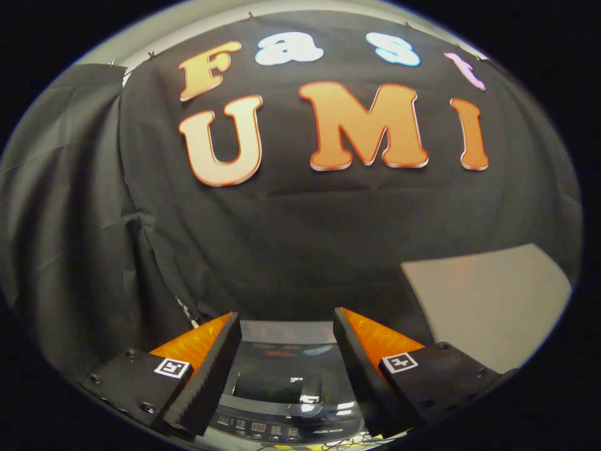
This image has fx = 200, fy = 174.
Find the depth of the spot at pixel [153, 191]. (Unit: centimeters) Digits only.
63.7
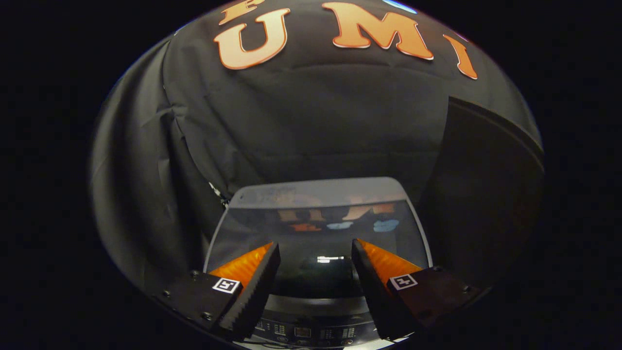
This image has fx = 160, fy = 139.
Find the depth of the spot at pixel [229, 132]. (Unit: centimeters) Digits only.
58.5
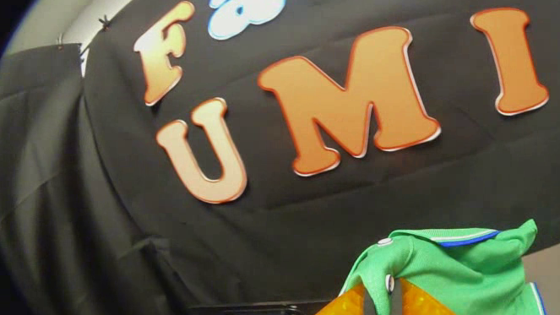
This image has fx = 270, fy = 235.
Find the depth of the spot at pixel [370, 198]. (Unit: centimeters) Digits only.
65.2
